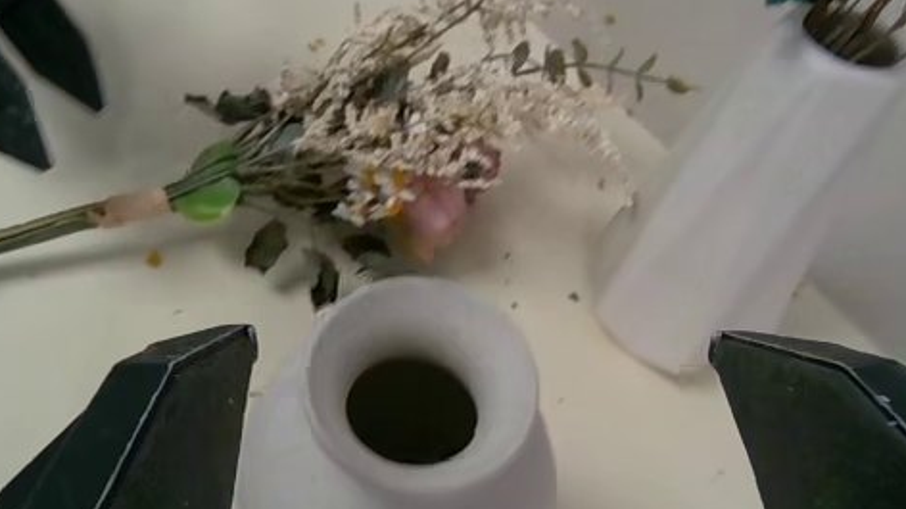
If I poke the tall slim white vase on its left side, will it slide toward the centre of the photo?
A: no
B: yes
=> A
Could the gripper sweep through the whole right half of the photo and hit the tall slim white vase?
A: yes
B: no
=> A
